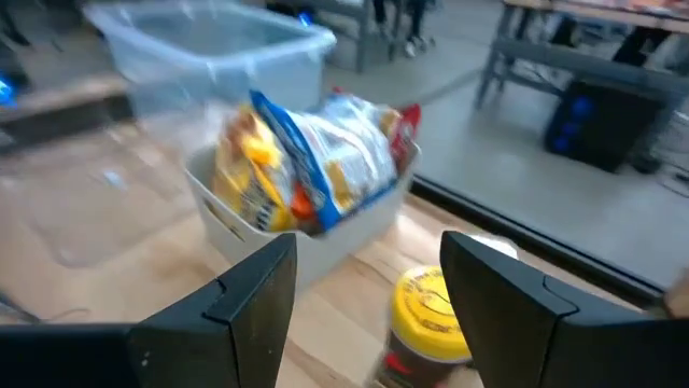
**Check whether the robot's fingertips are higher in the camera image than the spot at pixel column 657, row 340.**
Yes.

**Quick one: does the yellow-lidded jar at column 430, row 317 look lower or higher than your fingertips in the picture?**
In the picture, the yellow-lidded jar at column 430, row 317 appears lower than the fingertips.

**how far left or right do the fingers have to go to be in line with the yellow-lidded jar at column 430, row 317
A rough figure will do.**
3 centimeters right, approximately.

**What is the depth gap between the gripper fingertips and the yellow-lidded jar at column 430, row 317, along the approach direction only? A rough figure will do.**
I'd say 4 centimeters.

